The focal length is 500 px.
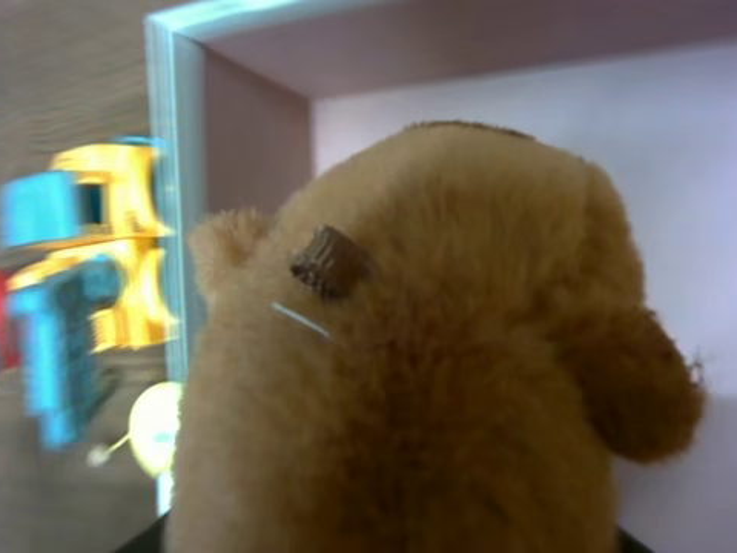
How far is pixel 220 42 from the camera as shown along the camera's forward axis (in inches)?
5.81

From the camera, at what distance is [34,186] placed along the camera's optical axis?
203 millimetres

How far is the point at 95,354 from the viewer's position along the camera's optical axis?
0.682ft

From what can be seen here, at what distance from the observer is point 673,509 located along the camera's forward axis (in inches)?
7.27

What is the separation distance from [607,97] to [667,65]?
0.072 ft

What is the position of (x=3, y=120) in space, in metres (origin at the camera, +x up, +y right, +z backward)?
(0.094, -0.220, -0.303)

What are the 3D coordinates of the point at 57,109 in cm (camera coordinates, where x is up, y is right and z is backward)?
(9.6, -17.8, -28.7)

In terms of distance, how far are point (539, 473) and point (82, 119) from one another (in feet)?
1.006

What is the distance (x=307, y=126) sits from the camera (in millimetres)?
216

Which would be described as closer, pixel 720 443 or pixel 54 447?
pixel 720 443

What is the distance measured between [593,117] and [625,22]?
3.6cm

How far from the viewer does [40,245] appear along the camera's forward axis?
20.7cm

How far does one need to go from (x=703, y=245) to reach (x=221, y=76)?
0.176 m

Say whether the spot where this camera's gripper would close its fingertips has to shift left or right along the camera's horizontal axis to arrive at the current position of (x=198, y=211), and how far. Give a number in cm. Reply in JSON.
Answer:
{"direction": "left", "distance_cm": 5.3}

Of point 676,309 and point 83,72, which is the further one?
point 83,72

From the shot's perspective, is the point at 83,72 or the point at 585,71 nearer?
the point at 585,71

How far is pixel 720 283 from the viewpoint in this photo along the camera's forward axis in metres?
0.174

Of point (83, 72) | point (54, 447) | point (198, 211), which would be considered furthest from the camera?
point (54, 447)

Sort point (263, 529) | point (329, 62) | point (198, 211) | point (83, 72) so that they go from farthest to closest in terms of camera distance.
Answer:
point (83, 72) > point (329, 62) > point (198, 211) > point (263, 529)

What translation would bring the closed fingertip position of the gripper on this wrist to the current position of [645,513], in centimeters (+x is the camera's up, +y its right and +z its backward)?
(-5.7, 10.5, -9.3)

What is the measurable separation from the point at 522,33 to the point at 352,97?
0.082m

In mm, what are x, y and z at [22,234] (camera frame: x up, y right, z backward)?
(17, -140, -203)

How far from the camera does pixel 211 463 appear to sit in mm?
66

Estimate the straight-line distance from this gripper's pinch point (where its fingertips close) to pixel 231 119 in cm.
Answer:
12.0

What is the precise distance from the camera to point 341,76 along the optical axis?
7.44 inches

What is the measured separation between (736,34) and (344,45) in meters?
0.133

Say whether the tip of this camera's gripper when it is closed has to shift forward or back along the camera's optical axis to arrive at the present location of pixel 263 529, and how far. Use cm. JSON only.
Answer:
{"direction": "back", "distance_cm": 3.4}
